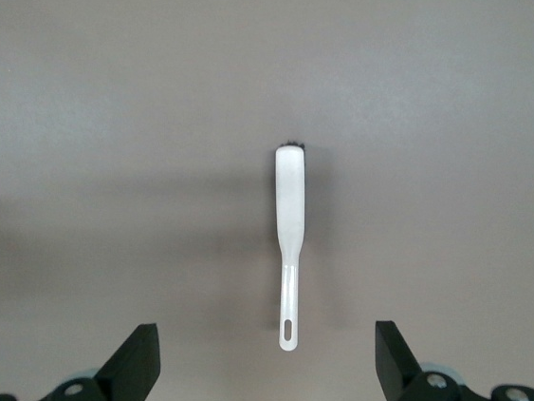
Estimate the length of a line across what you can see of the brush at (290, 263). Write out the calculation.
True size ≈ 29.1 cm
Endpoints: (290, 145), (290, 351)
Size in the image = 351 - 145 = 206 px
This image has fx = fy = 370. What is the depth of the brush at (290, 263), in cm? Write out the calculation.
Distance from the camera = focal length * true size / size in the image = 370 * 29.1 / 206 = 52.3 cm
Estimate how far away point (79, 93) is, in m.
0.55
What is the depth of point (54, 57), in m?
0.55
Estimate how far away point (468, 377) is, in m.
0.58
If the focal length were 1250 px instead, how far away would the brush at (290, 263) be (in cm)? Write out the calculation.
Distance from the camera = focal length * true size / size in the image = 1250 * 29.1 / 206 = 176.6 cm
